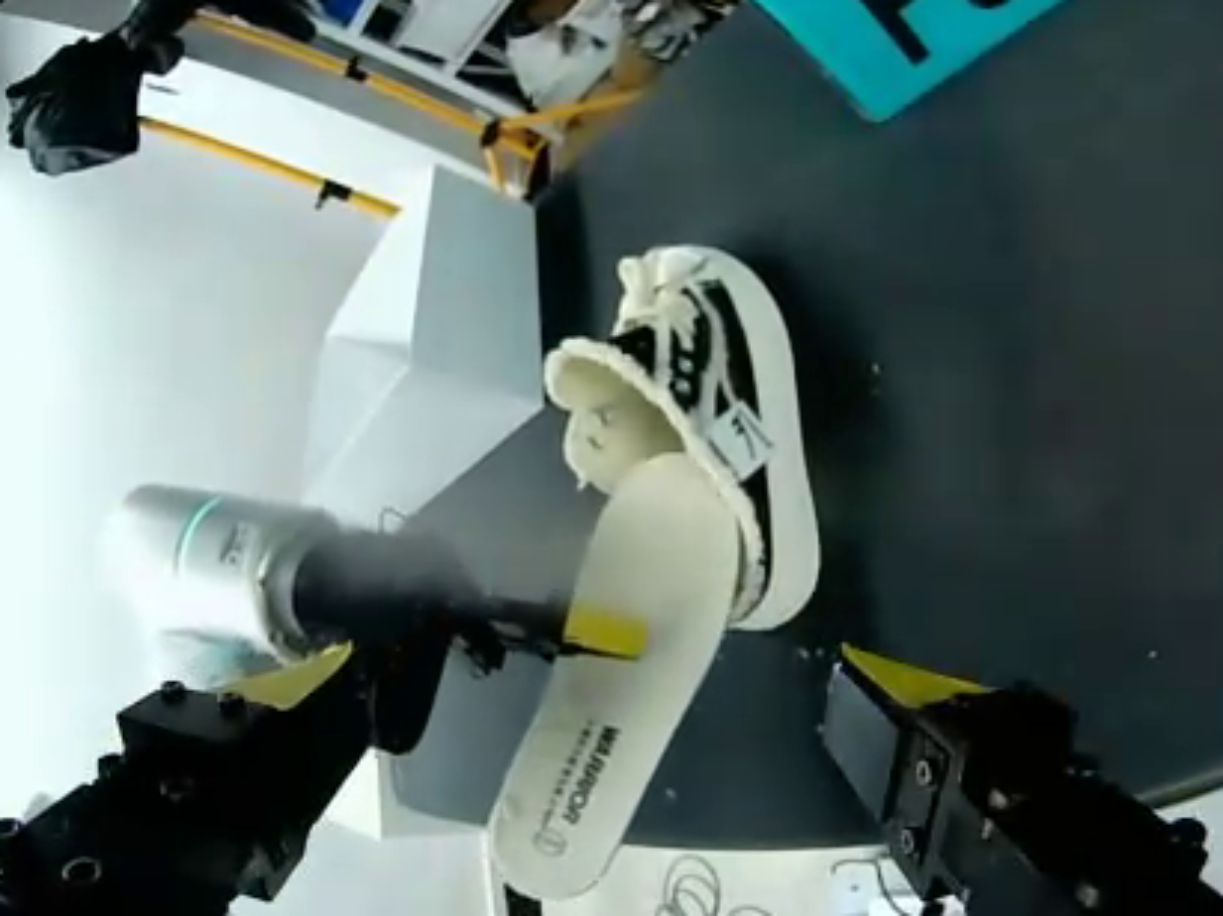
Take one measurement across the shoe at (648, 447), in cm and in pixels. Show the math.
Real size ≈ 13.4 cm
Endpoints: (568, 459), (798, 426)
Apparent size = √((798 − 568)² + (459 − 426)²) = 232 px
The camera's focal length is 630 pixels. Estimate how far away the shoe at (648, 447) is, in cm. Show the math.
Depth = focal length × real size ÷ apparent size = 630 × 13.4 ÷ 232 = 36.4 cm
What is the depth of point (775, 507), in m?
0.313
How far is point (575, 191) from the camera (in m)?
0.663
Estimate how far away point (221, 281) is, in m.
1.579
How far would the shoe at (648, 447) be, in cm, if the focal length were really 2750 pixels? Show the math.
Depth = focal length × real size ÷ apparent size = 2750 × 13.4 ÷ 232 = 158.8 cm
